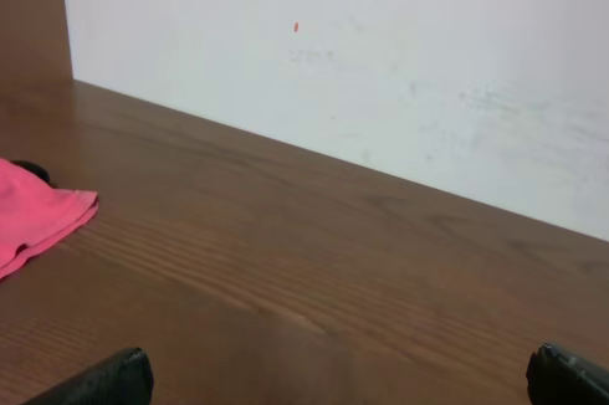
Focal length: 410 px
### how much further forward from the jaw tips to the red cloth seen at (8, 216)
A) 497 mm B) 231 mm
B

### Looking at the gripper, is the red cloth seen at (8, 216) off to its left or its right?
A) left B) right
A

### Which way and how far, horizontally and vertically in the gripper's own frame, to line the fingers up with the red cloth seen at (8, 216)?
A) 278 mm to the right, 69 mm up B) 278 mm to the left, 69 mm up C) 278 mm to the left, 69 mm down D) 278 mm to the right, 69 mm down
C

